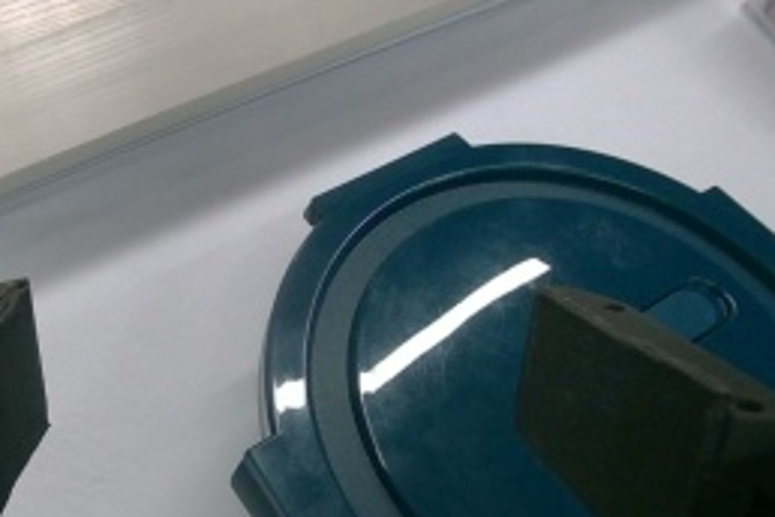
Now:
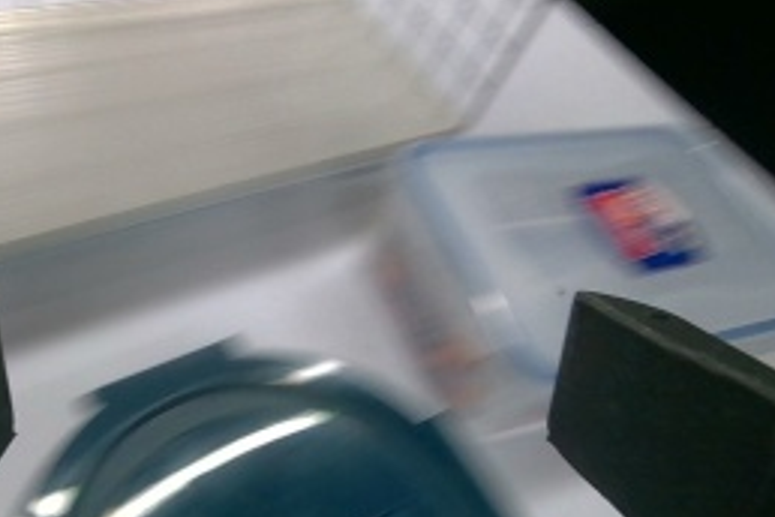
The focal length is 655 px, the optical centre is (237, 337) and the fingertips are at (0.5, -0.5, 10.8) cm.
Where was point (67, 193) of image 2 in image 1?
[242, 48]
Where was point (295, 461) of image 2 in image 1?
[563, 241]
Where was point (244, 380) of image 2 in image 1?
[488, 169]
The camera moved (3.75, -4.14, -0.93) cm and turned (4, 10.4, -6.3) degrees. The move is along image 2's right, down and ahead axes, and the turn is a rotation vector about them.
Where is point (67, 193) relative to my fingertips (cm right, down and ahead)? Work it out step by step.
In image 1: (242, 48)
Lens distortion: small
Corrected for the turn = (242, 48) rotated by (-4, -10.4, 6.3) degrees = (153, 94)
Shift in y = 94 − 193 = -99 px
Pixels from centre = 94 − 337 = -243 px
Depth = (focal length × move down − pixels from centre × move ahead) / shift = (655 × (-4.14) − (-243) × (-0.93)) / (-99) = (-2711.7 − 225.99) / (-99) = -2937.69 / (-99) = 29.7 cm
Right of the camera = (x − centre x) × depth / focal length = (67 − 237) × 29.7 / 655 = -7.7 cm
Down from the camera = (y − centre y) × depth / focal length = (193 − 337) × 29.7 / 655 = -6.5 cm
From the fingertips = (right, down, depth) − fingertips = (-7.7, -6.5, 29.7) − (0.5, -0.5, 10.8) = (-8.2, -6.0, 18.9) cm
Would closing now pinch that exact spot? no
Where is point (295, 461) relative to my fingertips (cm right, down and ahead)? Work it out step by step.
In image 1: (563, 241)
Lens distortion: small
Corrected for the turn = (563, 241) rotated by (-4, -10.4, 6.3) degrees = (430, 320)
Shift in y = 320 − 461 = -141 px
Pixels from centre = 320 − 337 = -17 px
Depth = (focal length × move down − pixels from centre × move ahead) / shift = (655 × (-4.14) − (-17) × (-0.93)) / (-141) = (-2711.7 − 15.81) / (-141) = -2727.51 / (-141) = 19.3 cm
Right of the camera = (x − centre x) × depth / focal length = (295 − 237) × 19.3 / 655 = 1.7 cm
Down from the camera = (y − centre y) × depth / focal length = (461 − 337) × 19.3 / 655 = 3.7 cm
From the fingertips = (right, down, depth) − fingertips = (1.7, 3.7, 19.3) − (0.5, -0.5, 10.8) = (1.2, 4.2, 8.5) cm
Would closing now pinch that exact spot? no
